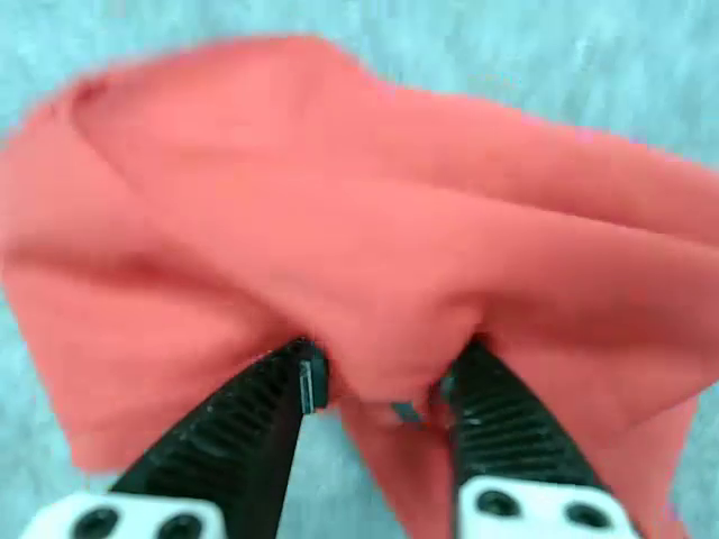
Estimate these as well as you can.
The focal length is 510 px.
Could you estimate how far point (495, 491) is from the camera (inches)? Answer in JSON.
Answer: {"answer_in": 2.9}
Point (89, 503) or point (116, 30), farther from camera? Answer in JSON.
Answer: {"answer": "point (116, 30)"}
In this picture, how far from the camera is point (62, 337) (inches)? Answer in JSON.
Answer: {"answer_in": 5.4}
